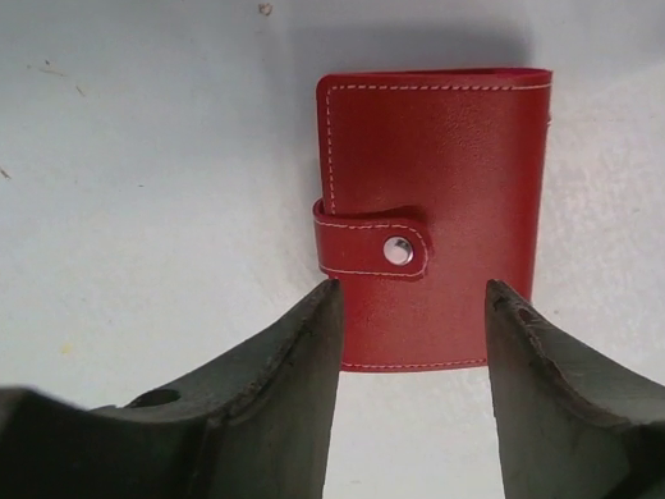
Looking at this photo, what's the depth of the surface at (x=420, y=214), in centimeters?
Approx. 17.3cm.
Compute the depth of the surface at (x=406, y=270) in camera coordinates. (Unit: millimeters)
Approx. 177mm.
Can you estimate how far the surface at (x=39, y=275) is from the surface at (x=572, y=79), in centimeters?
Approx. 20.5cm.
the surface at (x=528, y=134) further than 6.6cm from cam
Yes.
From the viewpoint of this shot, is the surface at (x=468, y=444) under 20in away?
Yes.
